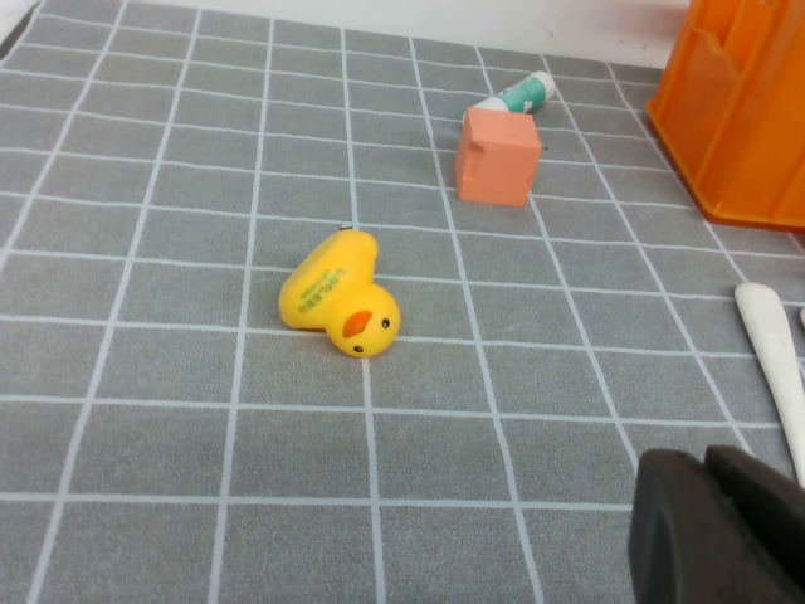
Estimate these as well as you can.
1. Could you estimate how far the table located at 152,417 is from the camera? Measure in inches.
About 10.1in
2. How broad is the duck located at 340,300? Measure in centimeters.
About 4.2cm
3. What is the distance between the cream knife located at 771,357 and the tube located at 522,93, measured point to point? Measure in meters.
About 0.224m
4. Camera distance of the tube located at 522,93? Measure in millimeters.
About 467mm
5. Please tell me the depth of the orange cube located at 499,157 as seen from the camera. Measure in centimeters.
About 37.5cm
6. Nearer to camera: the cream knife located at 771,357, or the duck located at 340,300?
The duck
